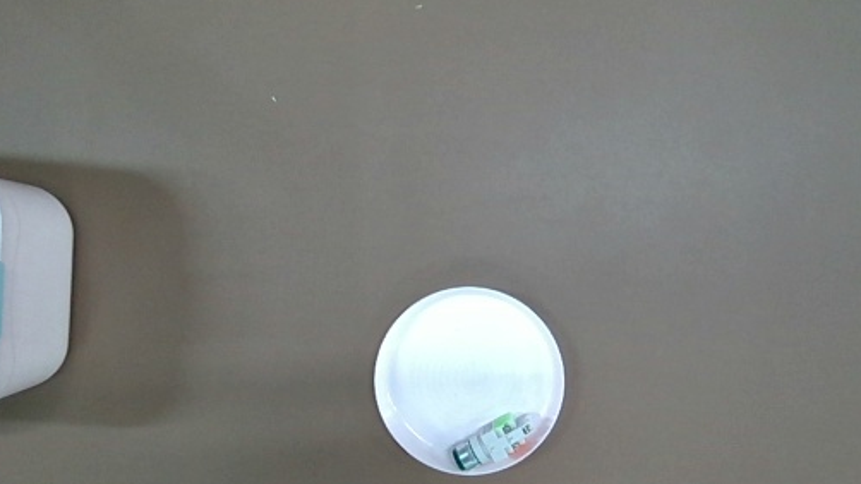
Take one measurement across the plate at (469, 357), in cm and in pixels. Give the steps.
True size ≈ 18.4 cm
Opposite edges: (374, 381), (563, 381)
Apparent size = 563 − 374 = 189 px
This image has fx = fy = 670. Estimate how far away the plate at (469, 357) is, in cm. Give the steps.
Distance = focal length × true size / apparent size = 670 × 18.4 / 189 = 65.2 cm
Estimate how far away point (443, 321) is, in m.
0.654
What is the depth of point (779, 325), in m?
0.653
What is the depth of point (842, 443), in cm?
65.9
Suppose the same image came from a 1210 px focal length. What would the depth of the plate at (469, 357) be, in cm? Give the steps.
Distance = focal length × true size / apparent size = 1210 × 18.4 / 189 = 117.8 cm
